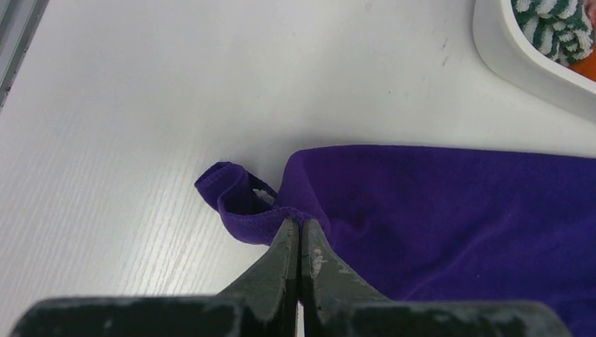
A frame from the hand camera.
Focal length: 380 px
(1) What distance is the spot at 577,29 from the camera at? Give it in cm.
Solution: 28.4 cm.
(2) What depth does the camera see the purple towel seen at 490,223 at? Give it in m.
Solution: 0.341 m.
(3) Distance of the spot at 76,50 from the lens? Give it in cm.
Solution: 31.2 cm.
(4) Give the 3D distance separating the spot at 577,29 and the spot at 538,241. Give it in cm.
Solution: 18.7 cm.
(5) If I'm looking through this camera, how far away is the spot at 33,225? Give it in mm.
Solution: 300 mm.
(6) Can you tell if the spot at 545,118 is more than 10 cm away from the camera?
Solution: Yes.
